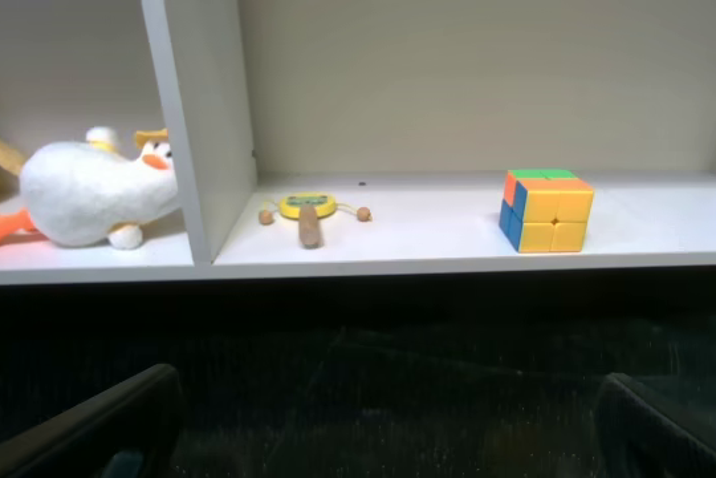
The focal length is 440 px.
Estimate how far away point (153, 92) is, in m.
0.424
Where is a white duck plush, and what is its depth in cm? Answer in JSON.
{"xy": [94, 193], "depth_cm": 30.0}
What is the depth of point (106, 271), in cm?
29.8
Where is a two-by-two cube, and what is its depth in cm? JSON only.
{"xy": [545, 211], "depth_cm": 31.9}
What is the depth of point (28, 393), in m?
0.329
